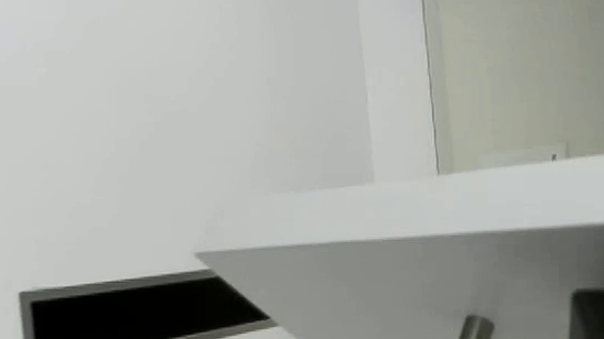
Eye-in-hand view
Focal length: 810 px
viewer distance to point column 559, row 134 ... 90.4 centimetres
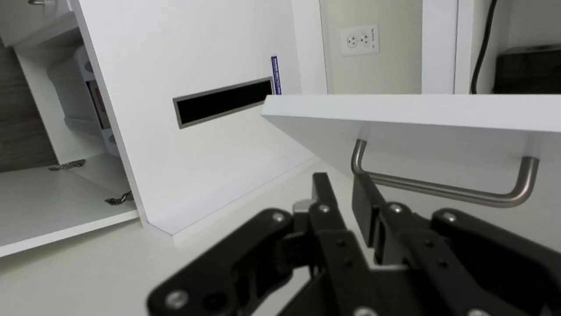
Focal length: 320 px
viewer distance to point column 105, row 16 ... 61.0 centimetres
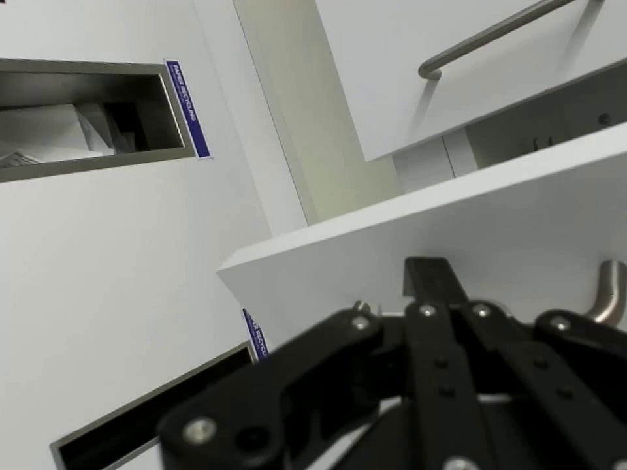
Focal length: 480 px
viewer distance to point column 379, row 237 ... 17.2 centimetres
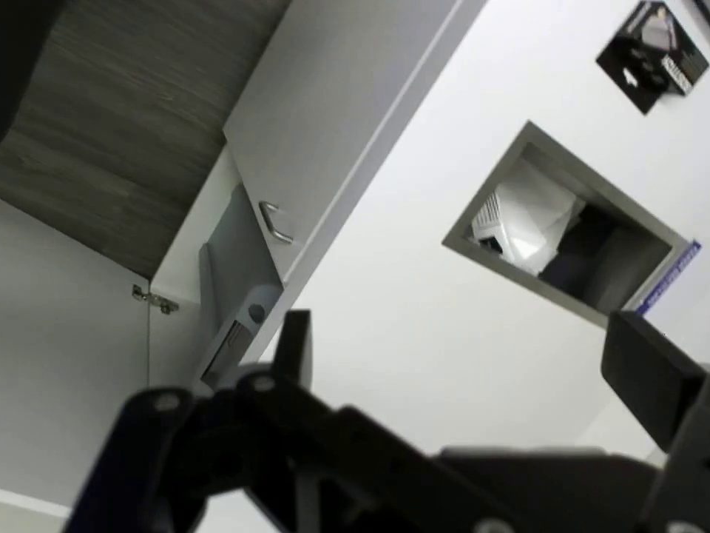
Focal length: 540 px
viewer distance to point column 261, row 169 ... 94.2 centimetres
